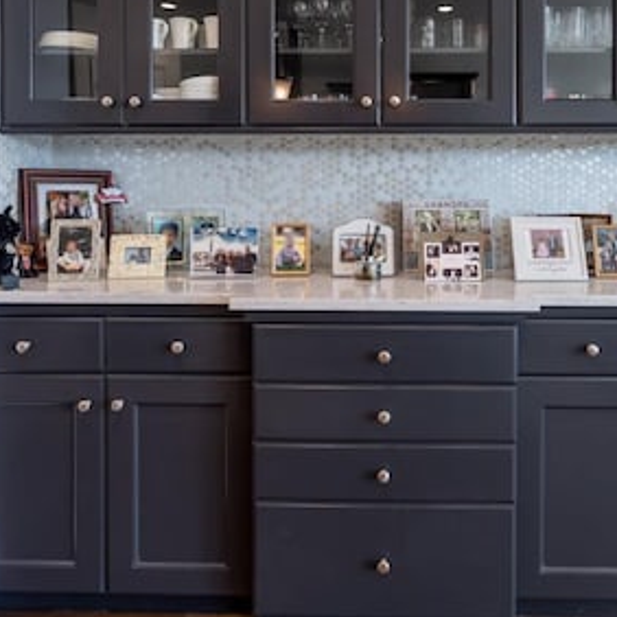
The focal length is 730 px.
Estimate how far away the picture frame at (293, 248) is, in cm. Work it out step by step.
Edge pixels: (290, 221), (290, 275)
Actual span ≈ 18.4 cm
Apparent span = 275 - 221 = 54 px
Depth = focal length · actual span / apparent span = 730 · 18.4 / 54 = 248.7 cm
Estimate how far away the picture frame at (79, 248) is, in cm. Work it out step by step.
Edge pixels: (75, 219), (75, 278)
Actual span ≈ 19.0 cm
Apparent span = 278 - 219 = 59 px
Depth = focal length · actual span / apparent span = 730 · 19.0 / 59 = 235.1 cm
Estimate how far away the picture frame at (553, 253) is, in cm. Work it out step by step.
Edge pixels: (511, 248), (585, 248)
Actual span ≈ 24.1 cm
Apparent span = 585 - 511 = 74 px
Depth = focal length · actual span / apparent span = 730 · 24.1 / 74 = 237.7 cm
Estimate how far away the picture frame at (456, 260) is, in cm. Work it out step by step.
Edge pixels: (422, 260), (483, 260)
Actual span ≈ 19.6 cm
Apparent span = 483 - 422 = 61 px
Depth = focal length · actual span / apparent span = 730 · 19.6 / 61 = 234.6 cm
